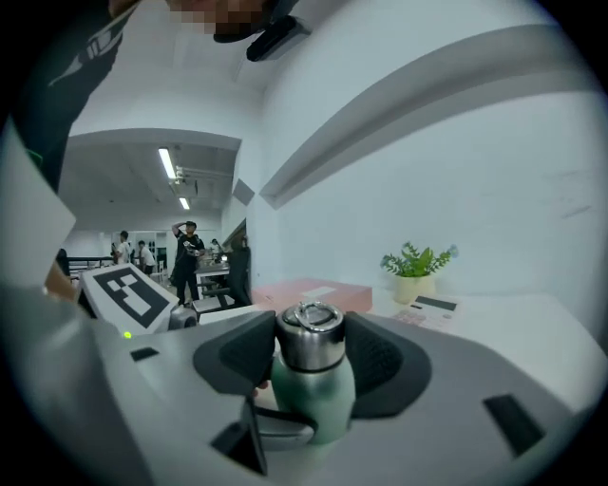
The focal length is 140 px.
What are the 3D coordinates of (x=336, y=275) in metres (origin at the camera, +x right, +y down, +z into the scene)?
(0.138, 0.172, 0.708)

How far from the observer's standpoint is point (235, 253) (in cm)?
148.7

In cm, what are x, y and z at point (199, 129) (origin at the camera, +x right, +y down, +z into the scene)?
(-106.8, -109.8, 98.0)

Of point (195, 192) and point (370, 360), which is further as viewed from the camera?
point (195, 192)

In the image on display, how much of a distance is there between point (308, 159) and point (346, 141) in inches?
10.26

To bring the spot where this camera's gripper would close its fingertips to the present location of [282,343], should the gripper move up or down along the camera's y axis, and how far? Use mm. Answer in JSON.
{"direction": "down", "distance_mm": 21}

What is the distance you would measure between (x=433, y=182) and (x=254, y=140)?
5.247 feet

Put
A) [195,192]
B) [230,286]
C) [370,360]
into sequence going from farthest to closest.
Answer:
[195,192]
[230,286]
[370,360]

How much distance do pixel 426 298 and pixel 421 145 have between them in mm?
479

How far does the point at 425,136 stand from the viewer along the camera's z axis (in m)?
0.34

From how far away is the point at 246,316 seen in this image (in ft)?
0.26

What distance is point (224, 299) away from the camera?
105.8 cm

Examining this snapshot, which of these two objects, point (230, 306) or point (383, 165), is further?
point (230, 306)

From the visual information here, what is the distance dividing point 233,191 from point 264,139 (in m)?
0.63

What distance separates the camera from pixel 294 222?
1.01m

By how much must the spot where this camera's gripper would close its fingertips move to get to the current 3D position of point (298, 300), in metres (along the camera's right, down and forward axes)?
(-0.018, 0.084, 0.213)

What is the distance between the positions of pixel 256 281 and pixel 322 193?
92.3 centimetres

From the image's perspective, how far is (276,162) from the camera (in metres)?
0.90

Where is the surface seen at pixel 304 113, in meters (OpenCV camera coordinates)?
(-0.028, -0.713, 0.639)

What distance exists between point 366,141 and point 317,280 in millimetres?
619

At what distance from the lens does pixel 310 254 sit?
2.883 feet

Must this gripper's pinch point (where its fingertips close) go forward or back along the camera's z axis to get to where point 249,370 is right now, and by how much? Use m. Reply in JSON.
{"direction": "back", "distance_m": 0.047}

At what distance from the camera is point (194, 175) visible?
2.65 m

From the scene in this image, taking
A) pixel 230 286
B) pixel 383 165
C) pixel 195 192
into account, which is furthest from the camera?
pixel 195 192

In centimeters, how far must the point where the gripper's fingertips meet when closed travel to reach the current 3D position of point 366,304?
30.7

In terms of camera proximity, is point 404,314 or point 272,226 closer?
point 404,314

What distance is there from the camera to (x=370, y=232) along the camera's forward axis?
0.55 m
